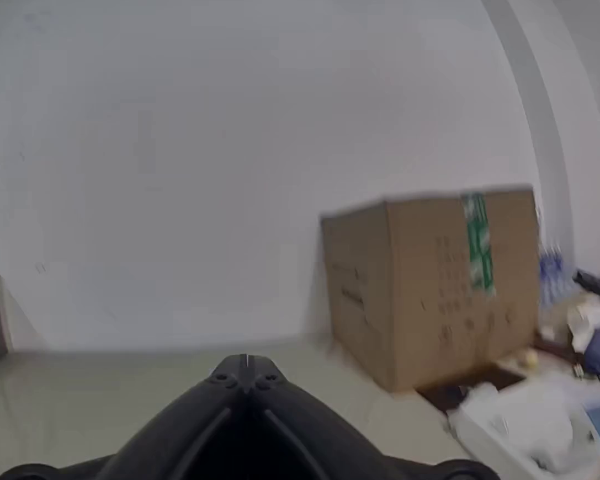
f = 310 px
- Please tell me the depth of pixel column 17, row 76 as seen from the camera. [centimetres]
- 100.2 cm
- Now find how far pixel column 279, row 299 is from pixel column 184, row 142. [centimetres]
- 76.6 cm
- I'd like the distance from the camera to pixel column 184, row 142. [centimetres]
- 120.2 cm
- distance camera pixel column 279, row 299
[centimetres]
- 128.9 cm
